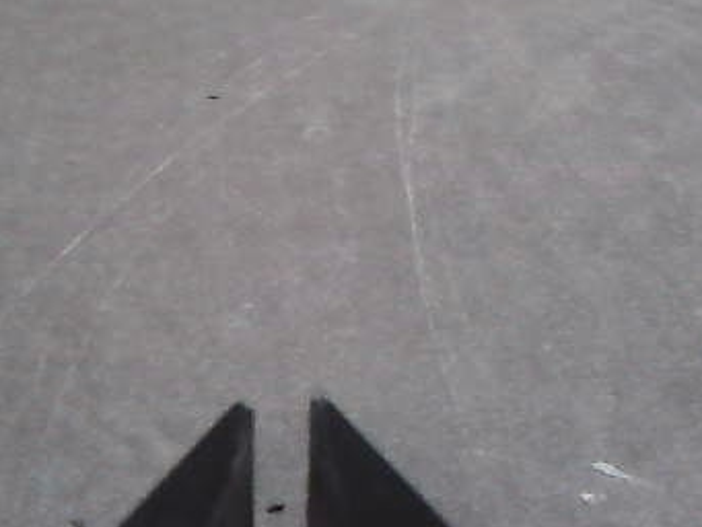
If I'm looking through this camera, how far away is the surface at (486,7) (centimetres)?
59.5 cm
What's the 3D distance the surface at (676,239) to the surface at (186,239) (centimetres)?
20.4 cm
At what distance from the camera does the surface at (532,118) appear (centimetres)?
47.4 cm
